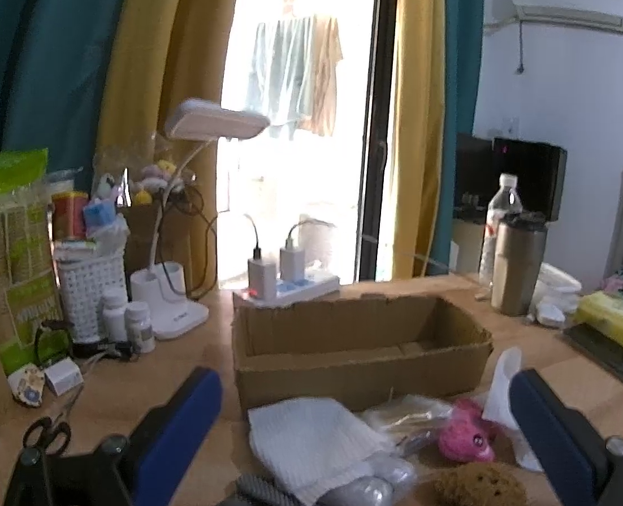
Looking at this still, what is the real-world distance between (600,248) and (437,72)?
158.9 cm

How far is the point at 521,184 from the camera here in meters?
1.707

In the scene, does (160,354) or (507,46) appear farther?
(507,46)

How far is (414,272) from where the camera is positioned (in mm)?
1244

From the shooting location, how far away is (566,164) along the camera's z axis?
5.535 ft

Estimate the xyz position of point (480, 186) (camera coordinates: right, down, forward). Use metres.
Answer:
(0.945, -0.391, 1.781)

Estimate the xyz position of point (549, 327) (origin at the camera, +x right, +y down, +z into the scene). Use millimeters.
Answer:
(381, 117, 455)

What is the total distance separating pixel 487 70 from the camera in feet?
6.323

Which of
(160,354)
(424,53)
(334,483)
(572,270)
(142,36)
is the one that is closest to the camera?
(334,483)

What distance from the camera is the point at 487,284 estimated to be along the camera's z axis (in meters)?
0.611

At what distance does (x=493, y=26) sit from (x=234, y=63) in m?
1.740

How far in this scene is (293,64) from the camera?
1.669 meters

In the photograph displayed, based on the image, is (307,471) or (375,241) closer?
(307,471)

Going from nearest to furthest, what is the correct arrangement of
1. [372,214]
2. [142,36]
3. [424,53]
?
1. [142,36]
2. [424,53]
3. [372,214]

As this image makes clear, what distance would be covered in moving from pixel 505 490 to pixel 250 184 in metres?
1.992

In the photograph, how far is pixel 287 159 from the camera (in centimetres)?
191.9

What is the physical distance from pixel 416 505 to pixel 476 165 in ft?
6.111

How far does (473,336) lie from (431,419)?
0.144 metres

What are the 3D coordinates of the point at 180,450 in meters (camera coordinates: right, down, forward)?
(-0.039, 0.054, 0.080)

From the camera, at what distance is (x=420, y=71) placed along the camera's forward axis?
1021mm

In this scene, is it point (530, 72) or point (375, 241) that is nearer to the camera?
point (375, 241)

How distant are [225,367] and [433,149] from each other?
106.8cm

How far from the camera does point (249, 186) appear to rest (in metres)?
2.024
